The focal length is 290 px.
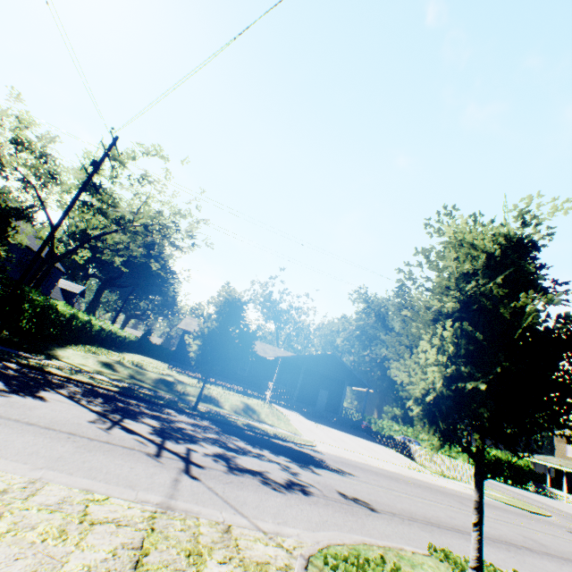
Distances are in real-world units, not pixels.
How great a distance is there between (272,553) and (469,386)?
3827 millimetres

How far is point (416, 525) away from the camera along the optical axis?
721 cm

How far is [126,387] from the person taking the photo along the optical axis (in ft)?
44.7

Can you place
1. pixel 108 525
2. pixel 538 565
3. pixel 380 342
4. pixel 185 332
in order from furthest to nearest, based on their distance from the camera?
1. pixel 380 342
2. pixel 185 332
3. pixel 538 565
4. pixel 108 525

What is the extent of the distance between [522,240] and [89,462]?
924 cm

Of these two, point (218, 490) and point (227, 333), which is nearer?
point (218, 490)

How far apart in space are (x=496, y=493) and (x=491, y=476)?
21.1m

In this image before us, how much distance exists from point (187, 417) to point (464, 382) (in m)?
10.5

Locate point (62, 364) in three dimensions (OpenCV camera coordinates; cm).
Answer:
(-1131, 395, 1445)

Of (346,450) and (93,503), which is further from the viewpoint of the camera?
(346,450)

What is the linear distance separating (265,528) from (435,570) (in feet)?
9.78

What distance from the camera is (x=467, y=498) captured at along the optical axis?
14062mm

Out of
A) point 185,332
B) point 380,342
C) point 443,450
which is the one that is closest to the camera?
point 185,332

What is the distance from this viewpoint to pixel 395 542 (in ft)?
18.8

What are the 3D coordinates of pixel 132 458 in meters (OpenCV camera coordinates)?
(-3.02, 3.39, 5.63)

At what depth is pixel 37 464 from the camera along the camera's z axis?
13.9 ft

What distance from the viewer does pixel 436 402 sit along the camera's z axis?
554 centimetres

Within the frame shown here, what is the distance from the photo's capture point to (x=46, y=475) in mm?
4012

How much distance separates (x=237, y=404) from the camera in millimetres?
19484

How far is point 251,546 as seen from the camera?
153 inches

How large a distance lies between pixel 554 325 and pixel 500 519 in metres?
12.0

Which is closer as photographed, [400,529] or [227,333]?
[400,529]

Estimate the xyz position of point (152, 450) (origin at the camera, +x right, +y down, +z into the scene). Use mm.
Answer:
(-2986, 3685, 6391)
